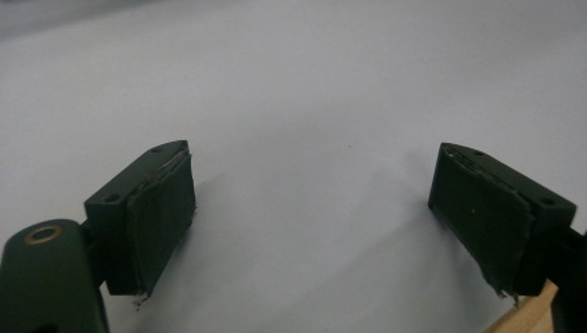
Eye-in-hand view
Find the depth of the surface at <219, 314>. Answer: 0.084 metres
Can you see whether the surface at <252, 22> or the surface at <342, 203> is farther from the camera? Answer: The surface at <252, 22>
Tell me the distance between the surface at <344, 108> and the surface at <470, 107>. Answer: 0.056 metres
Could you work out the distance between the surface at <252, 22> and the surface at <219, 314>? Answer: 0.144 metres
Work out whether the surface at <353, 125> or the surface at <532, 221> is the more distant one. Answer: The surface at <353, 125>
